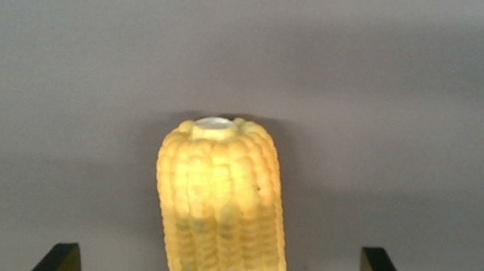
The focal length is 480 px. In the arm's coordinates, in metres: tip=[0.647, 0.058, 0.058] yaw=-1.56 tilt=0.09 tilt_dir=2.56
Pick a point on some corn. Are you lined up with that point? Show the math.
Corn: at (219, 218)
Spot straight below the gripper: (228, 238)
Offset right in the picture ≈ -0.003 m
Offset up in the picture ≈ 0.008 m
Picture right, in the arm's axes = (cos(yaw), sin(yaw)) = (cos(-1.56), sin(-1.56)) = (0.011, -1.000)
Picture up, in the arm's axes = (-sin(yaw), cos(yaw)) = (1.000, 0.011)
Move = offset right · picture right + offset up · picture up = -0.003 · (0.011, -1.000) + 0.008 · (1.000, 0.011) = (0.008, 0.003) m
New position = tip + move = (0.647, 0.058) + (0.008, 0.003) = (0.655, 0.061) m
Distance to move = √(0.008² + 0.003²) = 0.009 m
Lined up (within 0.02 m)? 0.009 < 0.02, so yes
